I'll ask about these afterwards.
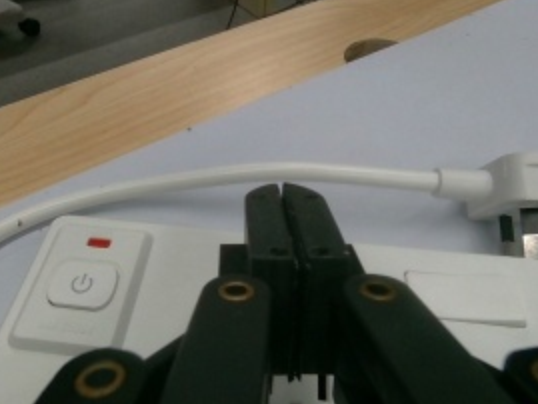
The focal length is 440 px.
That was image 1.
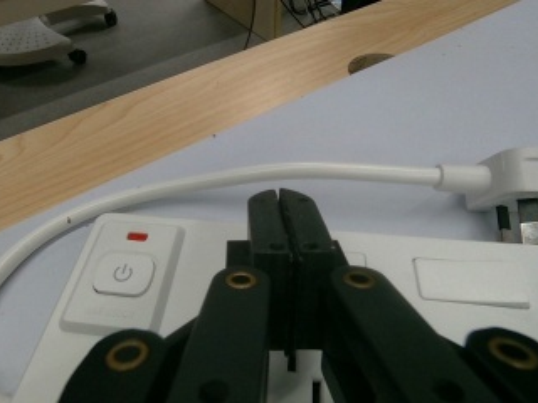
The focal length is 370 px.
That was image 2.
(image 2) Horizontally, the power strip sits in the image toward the right.
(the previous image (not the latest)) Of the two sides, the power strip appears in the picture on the left.
